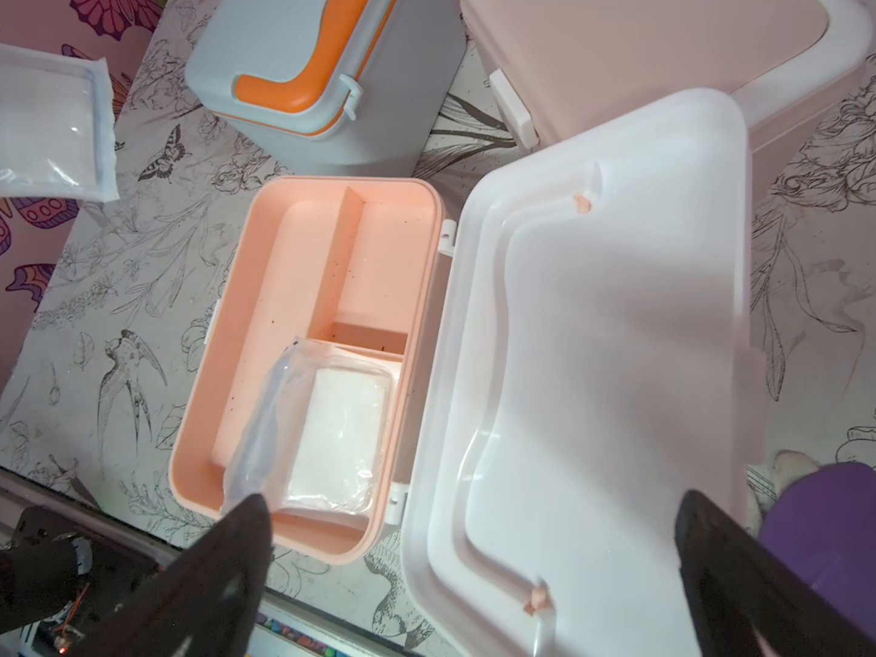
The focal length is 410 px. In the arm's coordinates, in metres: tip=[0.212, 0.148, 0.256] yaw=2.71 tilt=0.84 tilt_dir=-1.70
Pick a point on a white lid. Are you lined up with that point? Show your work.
White lid: at (259, 37)
Where the gripper would land if lowered straight down: (545, 476)
Error right in the image ≈ -0.204 m
Error up in the image ≈ 0.292 m
Image right, in the arm's axes = (cos(yaw), sin(yaw)) = (cos(2.71), sin(2.71)) = (-0.908, 0.418)
Image up, in the arm's axes = (-sin(yaw), cos(yaw)) = (-0.418, -0.908)
Move = error right × image right + error up × image up = -0.204 × (-0.908, 0.418) + 0.292 × (-0.418, -0.908) = (0.063, -0.350) m
Goal = tip + move = (0.212, 0.148) + (0.063, -0.350) = (0.275, -0.202) m
Length of the move = √(0.063² + (-0.350)²) = 0.356 m
Lined up (within 0.02 m)? 0.356 ≥ 0.02, so no
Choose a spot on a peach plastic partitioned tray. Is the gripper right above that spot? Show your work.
Peach plastic partitioned tray: at (337, 270)
Where the gripper would land if lowered straight down: (545, 476)
Error right in the image ≈ -0.144 m
Error up in the image ≈ 0.120 m
Image right, in the arm's axes = (cos(yaw), sin(yaw)) = (cos(2.71), sin(2.71)) = (-0.908, 0.418)
Image up, in the arm's axes = (-sin(yaw), cos(yaw)) = (-0.418, -0.908)
Move = error right × image right + error up × image up = -0.144 × (-0.908, 0.418) + 0.120 × (-0.418, -0.908) = (0.081, -0.169) m
Goal = tip + move = (0.212, 0.148) + (0.081, -0.169) = (0.293, -0.021) m
Length of the move = √(0.081² + (-0.169)²) = 0.187 m
Lined up (within 0.02 m)? 0.187 ≥ 0.02, so no
